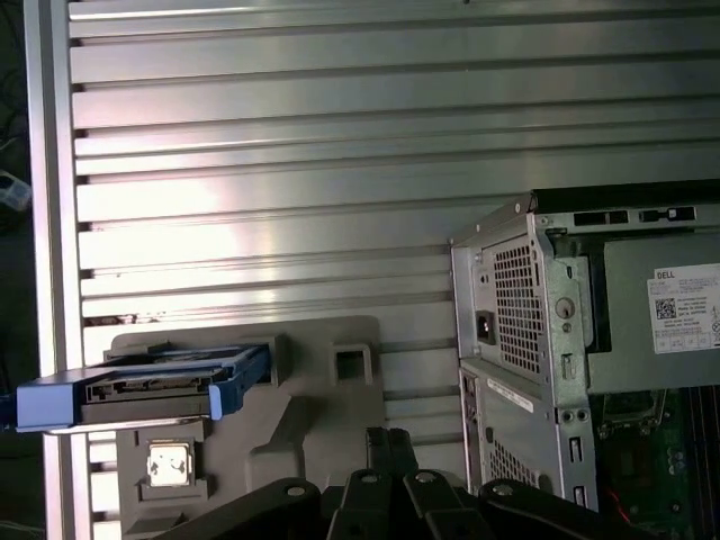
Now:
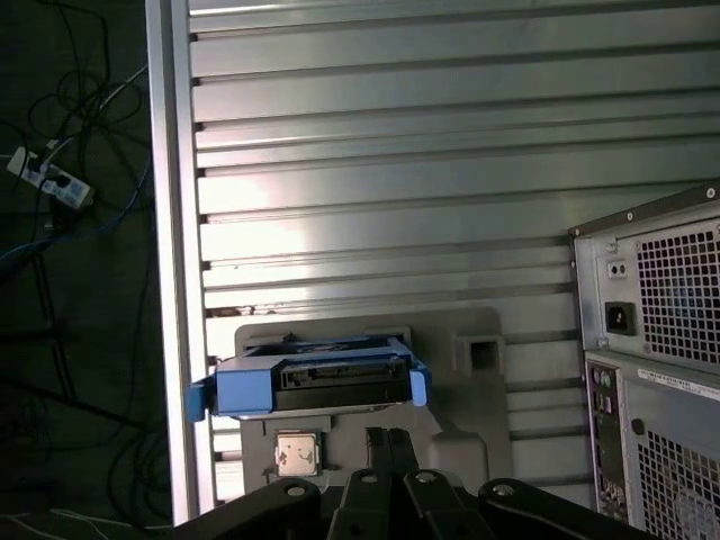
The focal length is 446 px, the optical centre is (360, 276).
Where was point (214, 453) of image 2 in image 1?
[90, 464]
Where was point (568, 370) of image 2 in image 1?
[451, 378]
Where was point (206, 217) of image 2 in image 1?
[87, 225]
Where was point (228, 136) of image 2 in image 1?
[109, 144]
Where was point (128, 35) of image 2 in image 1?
hidden
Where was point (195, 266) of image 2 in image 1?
[73, 274]
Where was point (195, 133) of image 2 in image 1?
[74, 140]
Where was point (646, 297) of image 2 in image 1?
[500, 307]
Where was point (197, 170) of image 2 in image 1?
[76, 177]
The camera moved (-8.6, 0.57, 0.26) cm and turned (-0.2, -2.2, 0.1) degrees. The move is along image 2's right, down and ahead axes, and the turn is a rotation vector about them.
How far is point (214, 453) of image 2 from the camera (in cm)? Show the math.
Match in image 1: (90, 464)
Lens distortion: small
Without the rotation = (90, 464) rotated by (0.2, 2.2, -0.1) degrees = (114, 459)
Shift in x = 114 - 214 = -100 px
Pixels from centre = 114 - 360 = -246 px
Depth = (focal length · move right - pixels from centre · move ahead) / shift = (446 · (-8.6) - (-246) · 0.26) / (-100) = (-3835.6 - (-63.96)) / (-100) = -3771.64 / (-100) = 37.7 cm
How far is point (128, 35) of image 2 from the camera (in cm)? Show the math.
Match in image 1: hidden, so can't triangulate
Depth ≈ 122.3 cm
